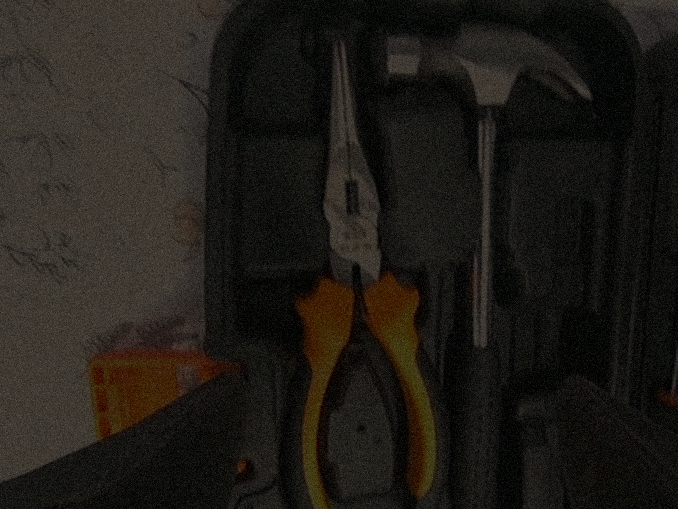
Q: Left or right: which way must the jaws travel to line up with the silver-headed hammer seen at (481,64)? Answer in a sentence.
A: With respect to the fingers, the silver-headed hammer seen at (481,64) is located on the right.
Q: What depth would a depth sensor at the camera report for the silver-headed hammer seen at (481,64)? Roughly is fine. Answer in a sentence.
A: The distance from the camera to the silver-headed hammer seen at (481,64) comes out to 20 cm.
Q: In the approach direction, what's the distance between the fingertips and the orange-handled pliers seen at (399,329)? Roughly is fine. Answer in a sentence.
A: The approach-axis offset between the TCP and the orange-handled pliers seen at (399,329) is 5 cm.
